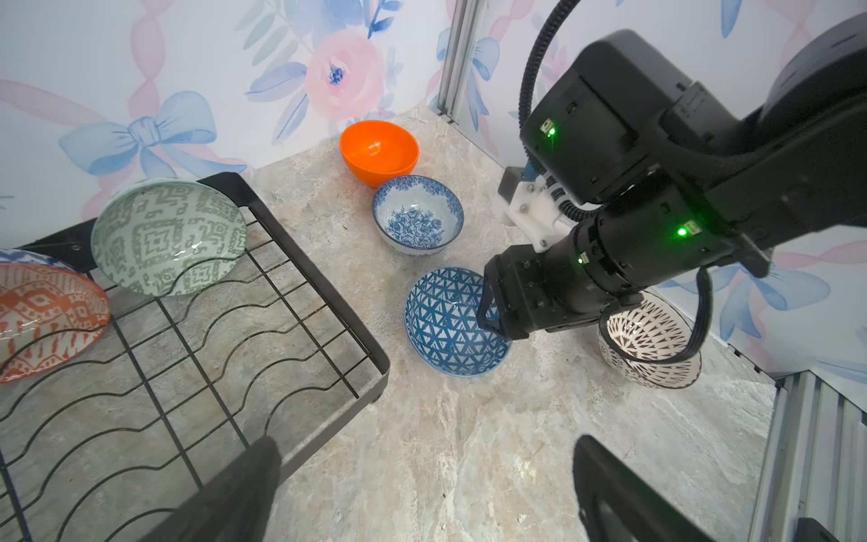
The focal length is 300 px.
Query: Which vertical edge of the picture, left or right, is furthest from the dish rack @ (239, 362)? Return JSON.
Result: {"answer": "right"}
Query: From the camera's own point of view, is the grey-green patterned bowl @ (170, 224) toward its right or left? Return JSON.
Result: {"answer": "left"}
